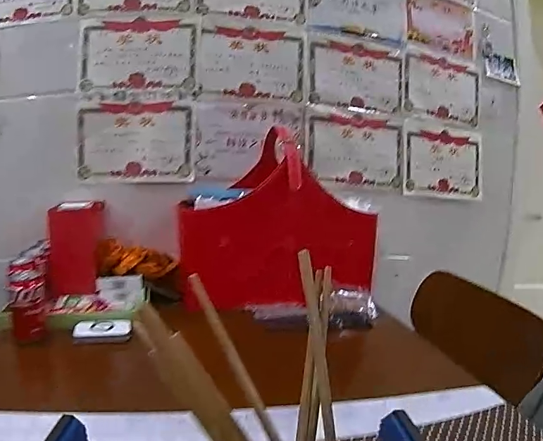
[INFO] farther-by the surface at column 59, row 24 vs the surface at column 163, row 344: 0.652 m
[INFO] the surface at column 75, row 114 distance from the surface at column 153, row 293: 0.451 m
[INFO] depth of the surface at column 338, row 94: 1.049 m
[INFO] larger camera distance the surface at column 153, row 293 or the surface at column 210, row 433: The surface at column 153, row 293
